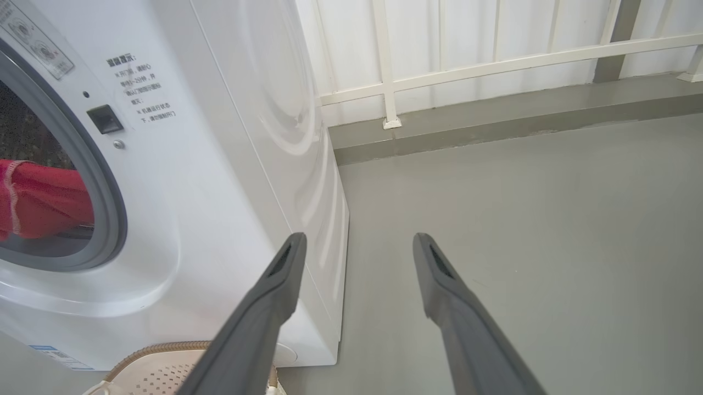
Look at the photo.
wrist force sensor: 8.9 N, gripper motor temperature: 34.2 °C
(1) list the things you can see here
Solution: a washing machine, some red fabric, part of a basket, a railing on a low ledge, a grey floor and two gripper fingers.
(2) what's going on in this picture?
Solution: a gripper is open above a grey floor next to a white front-loading washing machine with something red inside, and there's a pale railing along the back.
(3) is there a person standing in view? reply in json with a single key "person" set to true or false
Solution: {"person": false}
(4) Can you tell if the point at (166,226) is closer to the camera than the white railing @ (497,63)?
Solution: yes
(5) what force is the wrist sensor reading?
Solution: the wrist force sensor reads 8.9 N.
